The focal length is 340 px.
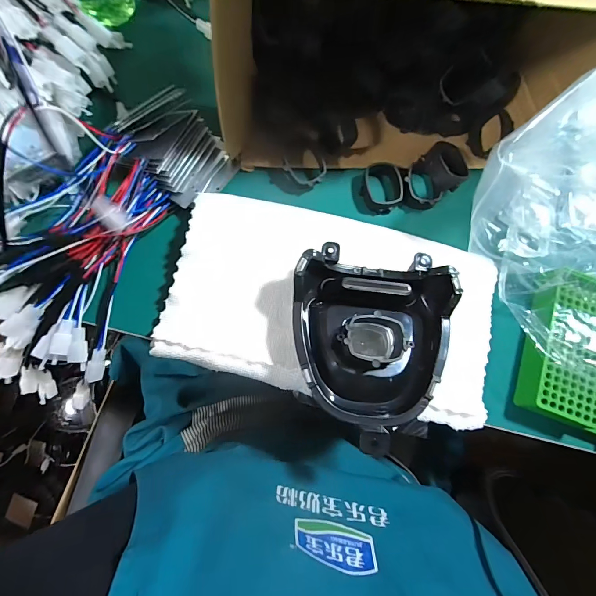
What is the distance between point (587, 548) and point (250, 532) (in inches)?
15.61

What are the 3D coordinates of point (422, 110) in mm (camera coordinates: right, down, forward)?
(127, -192, 343)

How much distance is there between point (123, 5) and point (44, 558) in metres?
0.508

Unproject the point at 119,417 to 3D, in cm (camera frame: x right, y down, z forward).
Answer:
(-24.7, 16.4, 46.3)

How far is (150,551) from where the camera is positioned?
195mm

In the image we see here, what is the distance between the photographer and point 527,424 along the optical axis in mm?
308

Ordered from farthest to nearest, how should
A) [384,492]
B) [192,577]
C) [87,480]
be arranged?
[87,480]
[384,492]
[192,577]

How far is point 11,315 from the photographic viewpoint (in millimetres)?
273

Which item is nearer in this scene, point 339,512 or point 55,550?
point 55,550

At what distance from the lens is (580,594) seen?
35.1cm

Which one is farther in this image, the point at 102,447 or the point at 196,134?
the point at 102,447

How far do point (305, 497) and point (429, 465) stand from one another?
0.749 feet

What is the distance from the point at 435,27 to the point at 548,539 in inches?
22.01

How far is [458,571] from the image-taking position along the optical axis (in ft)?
0.769

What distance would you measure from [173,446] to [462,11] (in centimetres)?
52.5

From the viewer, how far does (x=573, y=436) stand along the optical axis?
310 mm

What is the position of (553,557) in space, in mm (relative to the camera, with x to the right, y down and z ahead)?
(292, 297, 384)

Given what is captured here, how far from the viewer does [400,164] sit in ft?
1.153

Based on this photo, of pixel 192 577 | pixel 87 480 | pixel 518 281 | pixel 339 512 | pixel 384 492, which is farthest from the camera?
pixel 87 480

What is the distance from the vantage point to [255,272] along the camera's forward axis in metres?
0.309

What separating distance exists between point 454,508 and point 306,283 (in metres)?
0.236

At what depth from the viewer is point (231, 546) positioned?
8.27 inches

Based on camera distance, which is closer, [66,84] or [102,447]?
[66,84]
